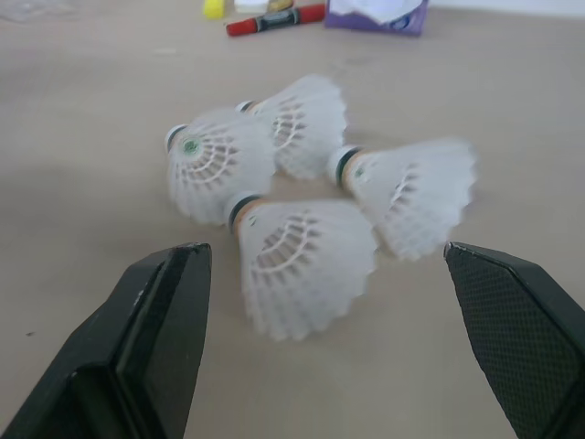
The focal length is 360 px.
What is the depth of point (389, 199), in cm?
17.8
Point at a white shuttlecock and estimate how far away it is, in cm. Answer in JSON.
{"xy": [411, 189], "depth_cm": 17.5}
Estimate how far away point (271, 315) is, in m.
0.144
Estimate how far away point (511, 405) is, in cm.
7.2
